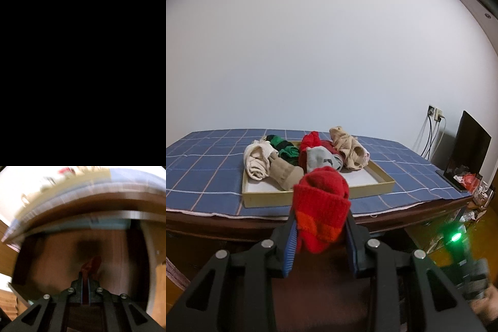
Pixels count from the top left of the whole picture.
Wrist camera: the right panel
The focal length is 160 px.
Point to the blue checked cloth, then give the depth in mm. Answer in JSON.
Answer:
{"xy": [190, 174], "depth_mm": 253}

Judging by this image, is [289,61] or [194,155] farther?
[289,61]

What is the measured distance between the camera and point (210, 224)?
6.82 inches

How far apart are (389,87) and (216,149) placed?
85.9cm

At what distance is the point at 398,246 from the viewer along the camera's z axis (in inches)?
13.31

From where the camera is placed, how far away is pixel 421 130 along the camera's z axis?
93.4 centimetres

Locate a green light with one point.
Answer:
[458,236]

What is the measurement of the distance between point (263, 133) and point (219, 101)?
0.977 feet

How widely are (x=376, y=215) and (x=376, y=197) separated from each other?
0.187 feet

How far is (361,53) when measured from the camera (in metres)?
0.625

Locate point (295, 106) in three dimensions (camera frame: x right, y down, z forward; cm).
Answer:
(-16.7, -27.9, 67.1)

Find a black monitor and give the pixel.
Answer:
(468, 148)

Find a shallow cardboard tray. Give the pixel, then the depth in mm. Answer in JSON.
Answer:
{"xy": [266, 199], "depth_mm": 224}

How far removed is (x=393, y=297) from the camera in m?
0.040

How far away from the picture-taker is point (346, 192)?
116mm

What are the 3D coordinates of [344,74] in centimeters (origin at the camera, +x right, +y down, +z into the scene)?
(6.9, -43.9, 66.1)

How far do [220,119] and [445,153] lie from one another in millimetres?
1622

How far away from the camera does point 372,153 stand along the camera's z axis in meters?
0.590

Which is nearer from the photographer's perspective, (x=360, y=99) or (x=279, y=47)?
(x=279, y=47)

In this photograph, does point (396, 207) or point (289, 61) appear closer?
point (396, 207)

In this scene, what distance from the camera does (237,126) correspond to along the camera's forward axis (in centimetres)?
62.7

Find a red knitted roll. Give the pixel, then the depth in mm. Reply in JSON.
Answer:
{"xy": [322, 202], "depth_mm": 101}
